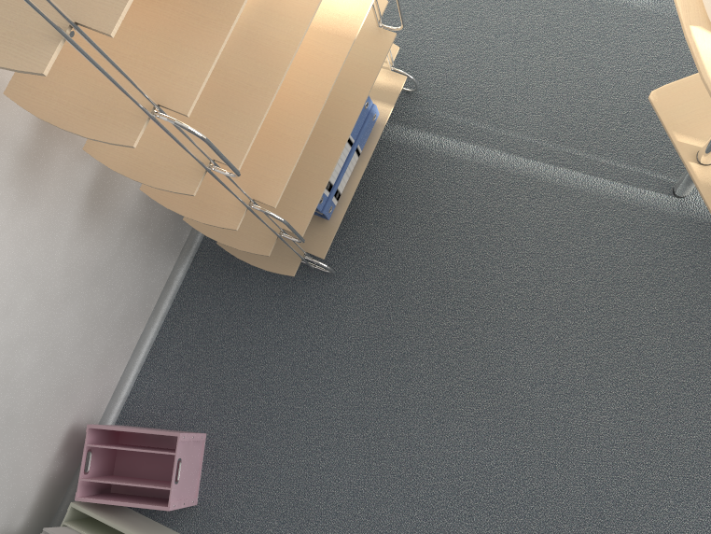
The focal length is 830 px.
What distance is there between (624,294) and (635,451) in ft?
1.31

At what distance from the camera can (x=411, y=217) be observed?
7.51 ft

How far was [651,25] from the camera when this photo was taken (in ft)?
7.50

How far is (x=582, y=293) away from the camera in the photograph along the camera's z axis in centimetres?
217

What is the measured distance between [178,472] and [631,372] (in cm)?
117

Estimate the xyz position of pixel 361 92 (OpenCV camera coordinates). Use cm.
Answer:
(1, -42, 197)

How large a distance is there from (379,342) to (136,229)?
694mm

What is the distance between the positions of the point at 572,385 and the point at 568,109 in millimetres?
759

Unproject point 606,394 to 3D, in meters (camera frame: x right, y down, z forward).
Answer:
(0.64, 0.33, 2.11)

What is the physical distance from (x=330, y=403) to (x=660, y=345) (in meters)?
0.87

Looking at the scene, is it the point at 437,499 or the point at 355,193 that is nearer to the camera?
the point at 437,499

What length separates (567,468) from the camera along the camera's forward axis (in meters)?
2.09

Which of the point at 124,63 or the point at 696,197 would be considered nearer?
the point at 124,63

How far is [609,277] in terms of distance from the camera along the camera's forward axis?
2168 millimetres

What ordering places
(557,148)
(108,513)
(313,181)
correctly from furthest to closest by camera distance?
(557,148), (108,513), (313,181)

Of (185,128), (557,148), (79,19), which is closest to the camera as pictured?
(79,19)

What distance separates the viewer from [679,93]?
6.40 feet

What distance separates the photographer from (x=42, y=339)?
73.5 inches

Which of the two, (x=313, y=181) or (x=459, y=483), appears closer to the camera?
(x=313, y=181)

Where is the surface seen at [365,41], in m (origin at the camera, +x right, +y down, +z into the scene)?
(0.02, -0.55, 2.00)

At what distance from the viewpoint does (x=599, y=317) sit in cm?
215

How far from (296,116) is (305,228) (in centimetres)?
31

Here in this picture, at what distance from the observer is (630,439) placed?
2.08 meters
